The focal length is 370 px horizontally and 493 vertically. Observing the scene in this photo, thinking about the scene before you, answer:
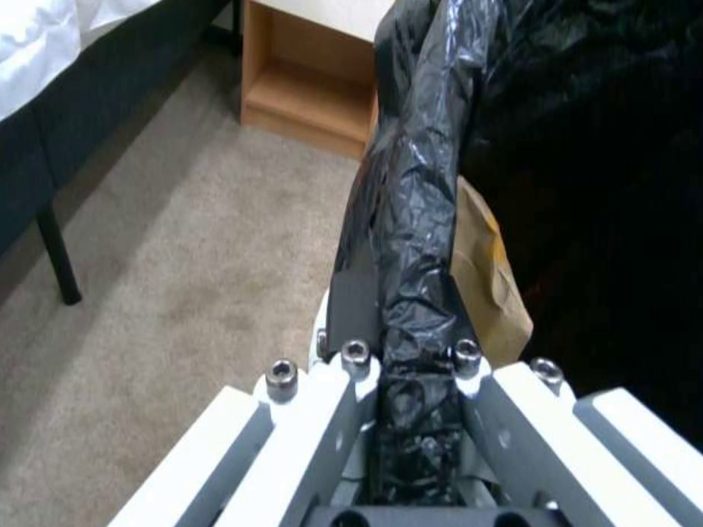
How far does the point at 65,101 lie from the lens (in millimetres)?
505

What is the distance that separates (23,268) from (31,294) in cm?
5.3

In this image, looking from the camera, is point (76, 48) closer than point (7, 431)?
Yes

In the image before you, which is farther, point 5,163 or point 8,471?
point 8,471

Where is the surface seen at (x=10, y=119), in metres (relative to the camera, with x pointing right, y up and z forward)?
(-0.395, 0.125, 0.425)

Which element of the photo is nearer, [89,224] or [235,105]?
[89,224]

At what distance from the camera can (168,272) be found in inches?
28.70

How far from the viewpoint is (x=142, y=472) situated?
1.725 feet

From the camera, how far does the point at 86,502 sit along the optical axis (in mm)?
490

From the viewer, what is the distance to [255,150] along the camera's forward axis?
1028 millimetres

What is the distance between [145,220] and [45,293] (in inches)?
8.13

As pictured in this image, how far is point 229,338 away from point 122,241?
28.4cm

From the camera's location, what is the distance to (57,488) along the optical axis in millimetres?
490

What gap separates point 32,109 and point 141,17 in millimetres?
256

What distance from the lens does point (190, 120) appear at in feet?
3.382

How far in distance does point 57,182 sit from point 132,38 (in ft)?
0.757

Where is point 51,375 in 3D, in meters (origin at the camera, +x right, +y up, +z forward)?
(-0.466, -0.131, 0.568)

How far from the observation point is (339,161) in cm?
110.4

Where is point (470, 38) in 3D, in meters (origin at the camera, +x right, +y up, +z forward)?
(0.044, 0.063, 0.137)

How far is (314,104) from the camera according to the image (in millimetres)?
1128

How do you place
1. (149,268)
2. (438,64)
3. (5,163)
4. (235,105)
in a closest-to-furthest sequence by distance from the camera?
1. (438,64)
2. (5,163)
3. (149,268)
4. (235,105)

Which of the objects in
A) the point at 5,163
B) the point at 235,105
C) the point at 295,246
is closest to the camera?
the point at 5,163

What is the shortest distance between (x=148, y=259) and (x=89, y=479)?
0.327 meters
